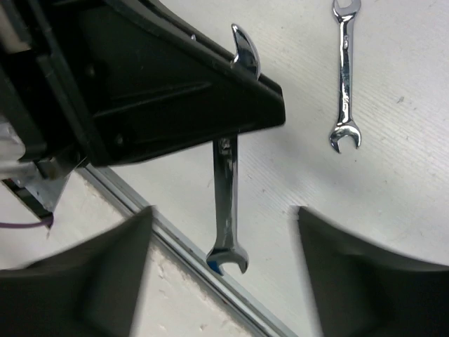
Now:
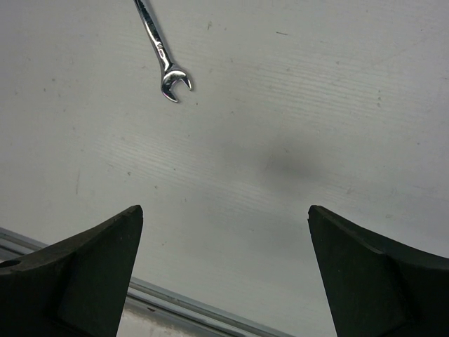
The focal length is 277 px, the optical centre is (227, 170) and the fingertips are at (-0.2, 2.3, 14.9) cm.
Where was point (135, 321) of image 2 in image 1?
[214, 309]
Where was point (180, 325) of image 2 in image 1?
[248, 327]
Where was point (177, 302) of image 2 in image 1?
[248, 305]
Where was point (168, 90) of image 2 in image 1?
[336, 140]
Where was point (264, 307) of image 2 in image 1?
out of view
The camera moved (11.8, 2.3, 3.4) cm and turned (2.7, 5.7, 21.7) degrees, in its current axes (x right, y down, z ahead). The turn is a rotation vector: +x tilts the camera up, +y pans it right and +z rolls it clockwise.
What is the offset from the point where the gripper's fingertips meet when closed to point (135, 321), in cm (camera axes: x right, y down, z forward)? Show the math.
Same point in image 1: (214, 309)
Lens distortion: small
With the camera's turn undone = (214, 309) rotated by (-2.7, -5.7, -21.7) degrees = (243, 325)
Disparity in x = 243 − 135 = 108 px
Pixels from centre = 243 − 227 = 16 px
Depth = (focal length × move right − pixels from centre × move ahead) / disparity = (277 × 11.8 − 16 × 3.4) / 108 = (3268.6 − 54.4) / 108 = 3214.2 / 108 = 29.8 cm
Right of the camera ≈ -10.1 cm
Down from the camera ≈ 16.5 cm
From the fingertips = (right, down, depth) − fingertips = (-10.1, 16.5, 29.8) − (-0.2, 2.3, 14.9) = (-9.9, 14.2, 14.9) cm
Is that point where the fingertips would close? no
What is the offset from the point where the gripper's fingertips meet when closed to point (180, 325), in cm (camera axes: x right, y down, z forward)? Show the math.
Same point in image 1: (248, 327)
Lens distortion: small
With the camera's turn undone = (248, 327) rotated by (-2.7, -5.7, -21.7) degrees = (281, 328)
Disparity in x = 281 − 180 = 101 px
Pixels from centre = 281 − 227 = 54 px
Depth = (focal length × move right − pixels from centre × move ahead) / disparity = (277 × 11.8 − 54 × 3.4) / 101 = (3268.6 − 183.6) / 101 = 3085 / 101 = 30.5 cm
Right of the camera ≈ -5.3 cm
Down from the camera ≈ 17.2 cm
From the fingertips = (right, down, depth) − fingertips = (-5.3, 17.2, 30.5) − (-0.2, 2.3, 14.9) = (-5.1, 14.9, 15.6) cm
Is that point where the fingertips would close? no
